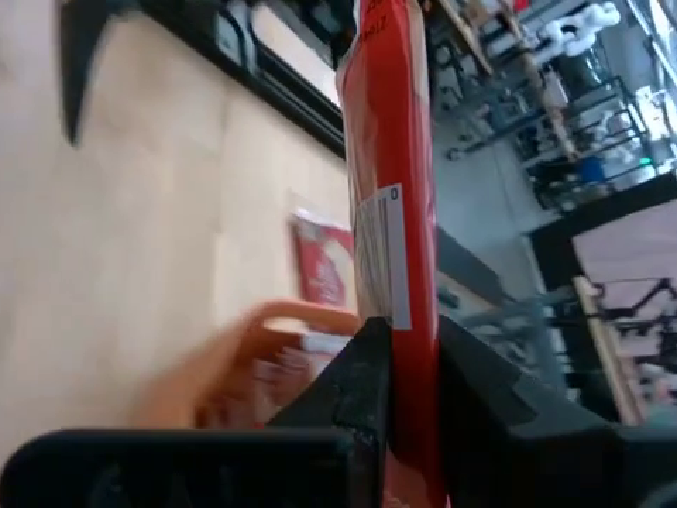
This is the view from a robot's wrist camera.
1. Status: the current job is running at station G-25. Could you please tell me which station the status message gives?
Station G-25.
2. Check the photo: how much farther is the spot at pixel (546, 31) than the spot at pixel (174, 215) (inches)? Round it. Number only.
103
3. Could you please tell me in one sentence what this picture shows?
A dark gripper is holding a shiny red packet above a light wooden surface, with an orange basket below and a cluttered workspace in the background.
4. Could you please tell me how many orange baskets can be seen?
There is one orange basket.
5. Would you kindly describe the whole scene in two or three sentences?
The camera looks past black gripper fingers that are gripping a red packet with a white barcode label. Beneath it, a blurry orange basket containing some packets sits on a pale wooden surface, with another red packet lying nearby. The background on the right looks like a busy lab or workshop with frames and assorted equipment.
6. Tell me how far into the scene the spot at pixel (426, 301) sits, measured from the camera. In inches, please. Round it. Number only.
3
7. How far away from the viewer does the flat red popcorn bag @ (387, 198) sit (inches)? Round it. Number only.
4
